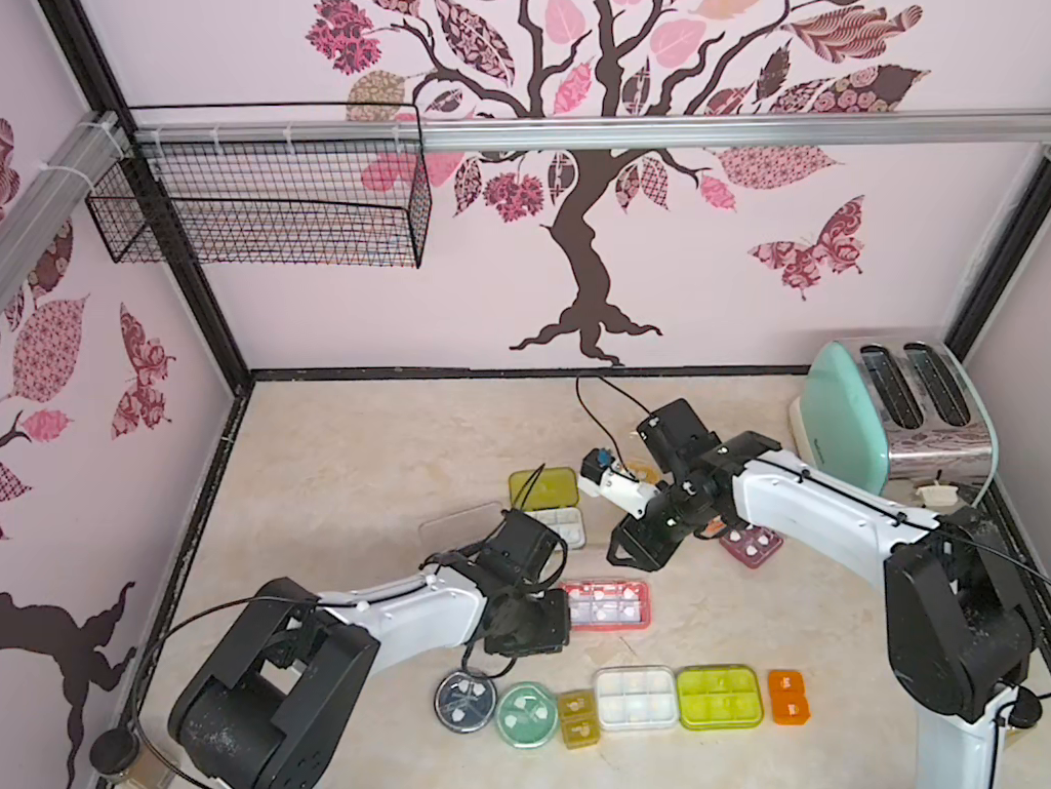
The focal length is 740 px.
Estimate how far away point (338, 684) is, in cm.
47.6
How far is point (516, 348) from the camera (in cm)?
124.4
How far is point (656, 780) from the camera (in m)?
0.83
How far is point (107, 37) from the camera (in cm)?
85.7
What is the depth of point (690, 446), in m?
0.77
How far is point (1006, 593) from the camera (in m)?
0.54
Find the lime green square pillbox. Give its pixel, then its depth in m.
(710, 697), 0.881 m
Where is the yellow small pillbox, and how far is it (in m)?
(581, 725), 0.845 m
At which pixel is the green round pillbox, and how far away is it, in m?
(526, 713), 0.864 m
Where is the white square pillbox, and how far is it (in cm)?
(633, 697), 87.9 cm
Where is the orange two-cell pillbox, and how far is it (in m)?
(791, 705), 0.864 m
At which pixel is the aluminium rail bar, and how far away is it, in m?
(1040, 130), 0.947 m
